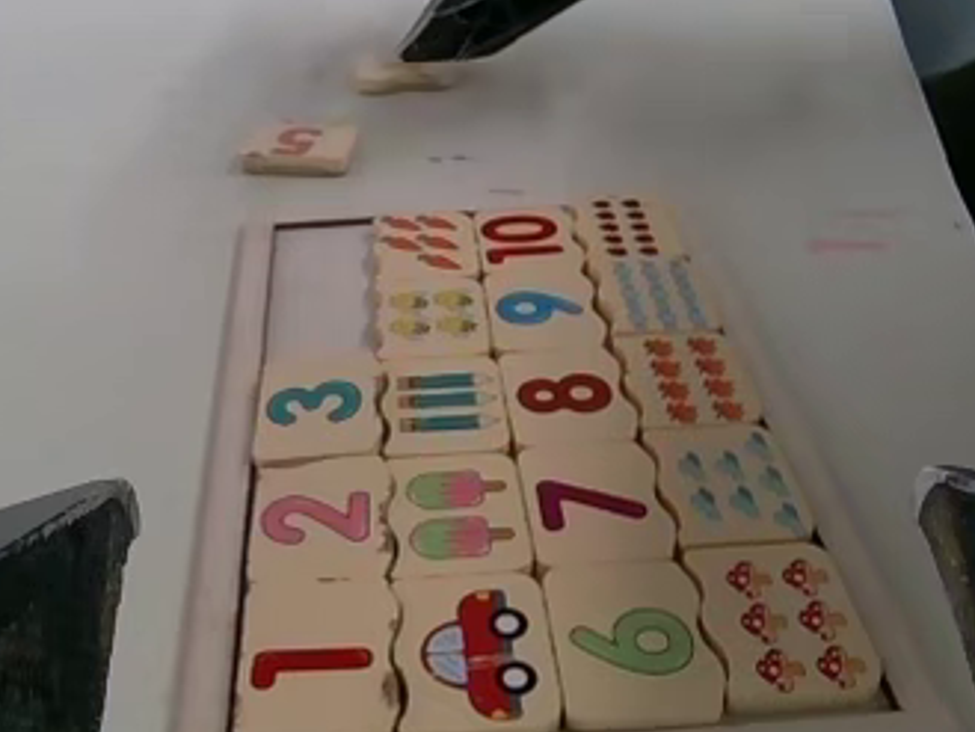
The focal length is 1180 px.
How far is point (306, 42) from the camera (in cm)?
46.4
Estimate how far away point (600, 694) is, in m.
0.202
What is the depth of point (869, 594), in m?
0.221
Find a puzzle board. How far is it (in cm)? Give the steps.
Location: (528, 543)
Edge pixels: (202, 524), (832, 476)
Size in the image = sqrt((832 - 202)^2 + (524 - 476)^2) = 632 px
Real size: about 13.2 cm
Depth = focal length * real size / size in the image = 1180 * 13.2 / 632 = 24.6 cm
